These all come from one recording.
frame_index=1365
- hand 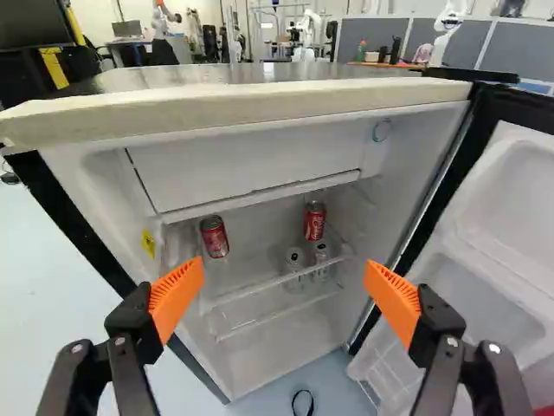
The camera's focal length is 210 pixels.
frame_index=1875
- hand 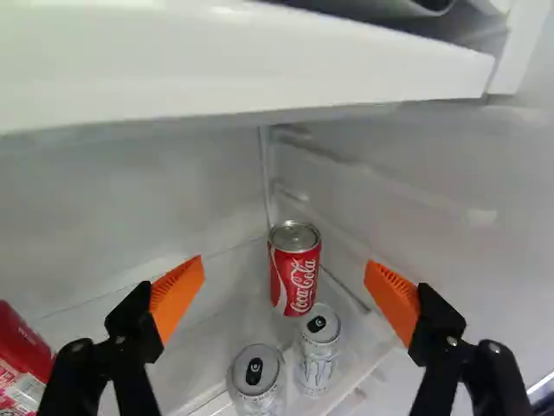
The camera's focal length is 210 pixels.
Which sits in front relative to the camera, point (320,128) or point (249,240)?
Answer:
point (320,128)
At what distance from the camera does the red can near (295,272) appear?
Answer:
about 20.6 cm
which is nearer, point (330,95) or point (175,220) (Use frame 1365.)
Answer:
point (330,95)
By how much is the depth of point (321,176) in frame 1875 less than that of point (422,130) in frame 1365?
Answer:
5.1 cm
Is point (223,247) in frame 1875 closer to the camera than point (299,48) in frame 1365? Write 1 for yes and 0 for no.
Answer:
1
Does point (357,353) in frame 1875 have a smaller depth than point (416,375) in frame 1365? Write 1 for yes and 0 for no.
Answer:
1
